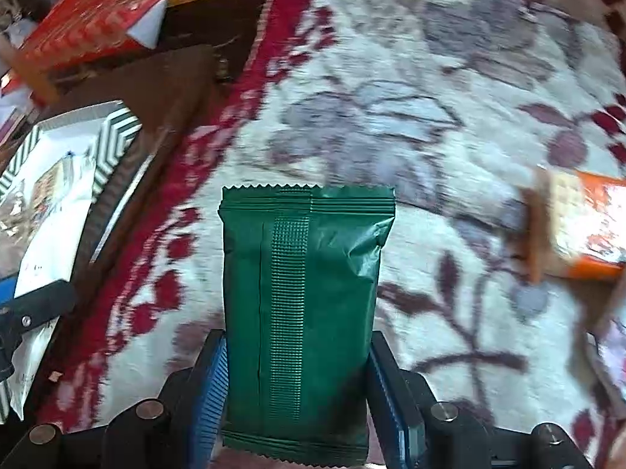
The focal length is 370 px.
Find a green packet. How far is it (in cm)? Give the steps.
Pixel: (303, 249)
Edge pixels: (226, 325), (372, 326)
Span in the image = √((372 − 226)² + (326 − 325)²) = 146 px
Actual span ≈ 4.2 cm
Distance from the camera = focal length × actual span ÷ span in the image = 370 × 4.2 ÷ 146 = 10.6 cm
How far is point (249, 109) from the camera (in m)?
0.309
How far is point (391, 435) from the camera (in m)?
0.074
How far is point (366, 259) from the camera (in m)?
0.099
